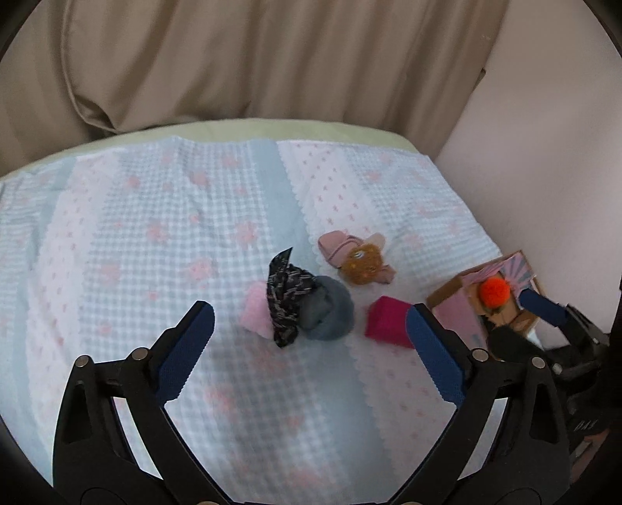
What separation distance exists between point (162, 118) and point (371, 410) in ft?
2.623

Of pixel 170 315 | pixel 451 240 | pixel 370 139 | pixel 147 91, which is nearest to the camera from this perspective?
pixel 170 315

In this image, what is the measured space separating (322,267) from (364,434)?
315mm

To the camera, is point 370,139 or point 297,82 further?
point 370,139

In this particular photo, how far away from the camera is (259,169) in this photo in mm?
554

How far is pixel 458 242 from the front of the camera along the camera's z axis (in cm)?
57.9

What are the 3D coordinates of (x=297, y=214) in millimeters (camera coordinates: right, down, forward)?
(-29, -56, 504)

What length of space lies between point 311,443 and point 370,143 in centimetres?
83.1

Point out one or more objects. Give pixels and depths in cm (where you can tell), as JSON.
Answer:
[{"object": "black patterned cloth", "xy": [285, 302], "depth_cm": 33.9}, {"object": "cardboard box", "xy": [455, 297], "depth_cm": 35.6}, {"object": "magenta pouch", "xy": [387, 323], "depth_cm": 36.1}, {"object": "small doll", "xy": [360, 259], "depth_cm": 42.0}, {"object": "orange pompom", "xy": [494, 292], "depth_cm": 42.3}, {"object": "pale wall", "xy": [544, 155]}]

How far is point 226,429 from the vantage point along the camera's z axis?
0.249 m

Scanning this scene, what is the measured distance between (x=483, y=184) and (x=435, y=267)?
0.480 meters

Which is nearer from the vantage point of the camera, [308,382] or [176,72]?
[308,382]

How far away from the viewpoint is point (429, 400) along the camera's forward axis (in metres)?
0.329

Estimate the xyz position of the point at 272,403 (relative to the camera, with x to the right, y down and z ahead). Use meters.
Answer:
(-0.057, 0.241, 0.293)

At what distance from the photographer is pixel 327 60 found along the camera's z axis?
550 millimetres

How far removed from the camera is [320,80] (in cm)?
60.9

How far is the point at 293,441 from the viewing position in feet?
0.861

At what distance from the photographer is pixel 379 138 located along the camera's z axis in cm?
79.5
